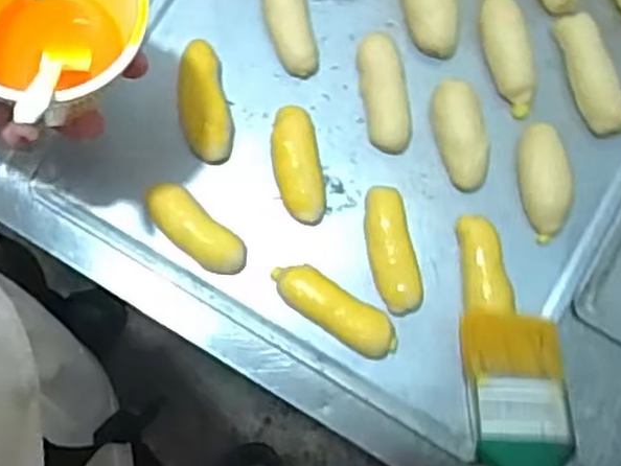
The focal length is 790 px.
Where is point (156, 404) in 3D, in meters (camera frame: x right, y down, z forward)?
(-0.240, 0.265, 1.228)

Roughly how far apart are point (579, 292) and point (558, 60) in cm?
15.3

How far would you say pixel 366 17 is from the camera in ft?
1.740

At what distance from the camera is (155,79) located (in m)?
0.525

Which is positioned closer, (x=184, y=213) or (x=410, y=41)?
(x=184, y=213)

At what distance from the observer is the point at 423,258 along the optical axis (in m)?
0.508

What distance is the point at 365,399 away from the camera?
498 millimetres

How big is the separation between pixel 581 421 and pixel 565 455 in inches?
3.78

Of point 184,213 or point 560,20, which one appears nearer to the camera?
point 184,213

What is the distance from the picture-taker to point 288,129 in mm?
499

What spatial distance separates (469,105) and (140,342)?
85.0 cm

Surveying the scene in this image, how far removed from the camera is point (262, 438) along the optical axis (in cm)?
123.8

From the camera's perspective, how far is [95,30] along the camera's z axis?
416mm

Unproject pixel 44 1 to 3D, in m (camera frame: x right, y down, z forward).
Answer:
(-0.139, -0.121, 0.396)

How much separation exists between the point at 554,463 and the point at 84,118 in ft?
0.964

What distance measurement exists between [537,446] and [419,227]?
15.3 cm

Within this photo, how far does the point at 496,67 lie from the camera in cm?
51.7

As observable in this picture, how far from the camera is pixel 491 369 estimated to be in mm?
441

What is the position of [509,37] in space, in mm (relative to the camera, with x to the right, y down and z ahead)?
(128, -127, 516)

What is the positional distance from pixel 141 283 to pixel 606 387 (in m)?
0.295
